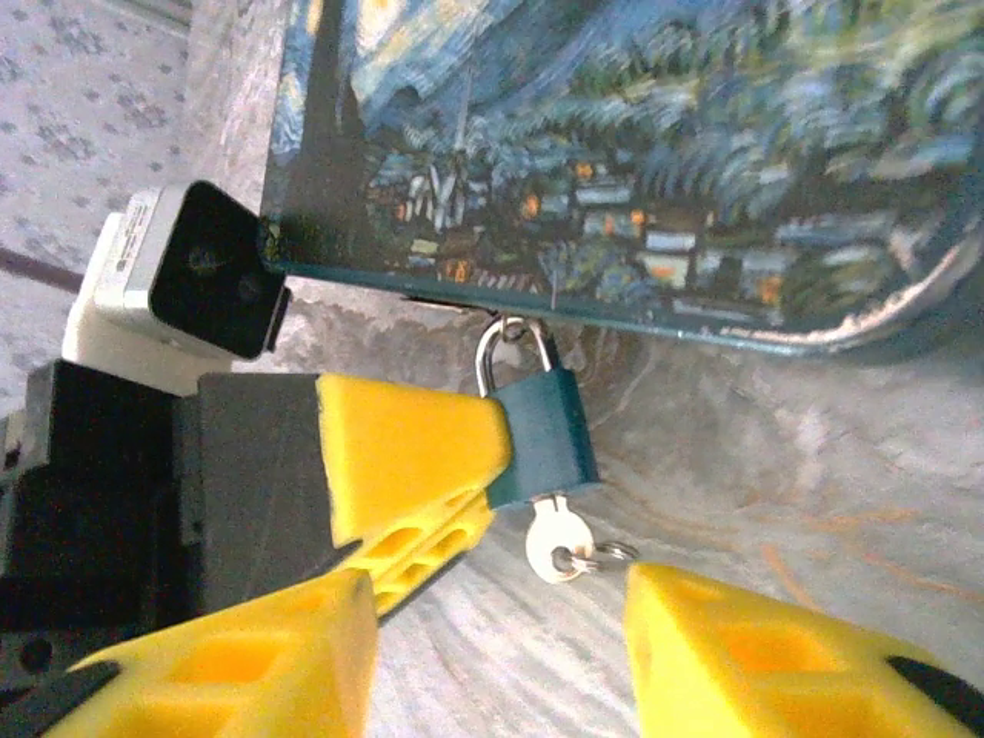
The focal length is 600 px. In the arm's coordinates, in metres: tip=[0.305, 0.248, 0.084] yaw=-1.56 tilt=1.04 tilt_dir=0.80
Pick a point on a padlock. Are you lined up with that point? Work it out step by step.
Padlock: at (541, 431)
Spot straight below the gripper: (731, 561)
Error right in the image ≈ -0.012 m
Error up in the image ≈ 0.028 m
Image right, in the arm's axes = (cos(yaw), sin(yaw)) = (cos(-1.56), sin(-1.56)) = (0.011, -1.000)
Image up, in the arm's axes = (-sin(yaw), cos(yaw)) = (1.000, 0.011)
Move = error right × image right + error up × image up = -0.012 × (0.011, -1.000) + 0.028 × (1.000, 0.011) = (0.028, 0.012) m
New position = tip + move = (0.305, 0.248) + (0.028, 0.012) = (0.333, 0.260) m
Distance to move = √(0.028² + 0.012²) = 0.030 m
Lined up (within 0.02 m)? 0.030 ≥ 0.02, so no
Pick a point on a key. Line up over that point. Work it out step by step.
Key: at (554, 540)
Spot straight below the gripper: (731, 561)
Error right in the image ≈ -0.013 m
Error up in the image ≈ 0.006 m
Image right, in the arm's axes = (cos(yaw), sin(yaw)) = (cos(-1.56), sin(-1.56)) = (0.011, -1.000)
Image up, in the arm's axes = (-sin(yaw), cos(yaw)) = (1.000, 0.011)
Move = error right × image right + error up × image up = -0.013 × (0.011, -1.000) + 0.006 × (1.000, 0.011) = (0.006, 0.013) m
New position = tip + move = (0.305, 0.248) + (0.006, 0.013) = (0.311, 0.261) m
Distance to move = √(0.006² + 0.013²) = 0.014 m
Lined up already (within 0.02 m)? 0.014 < 0.02, so yes
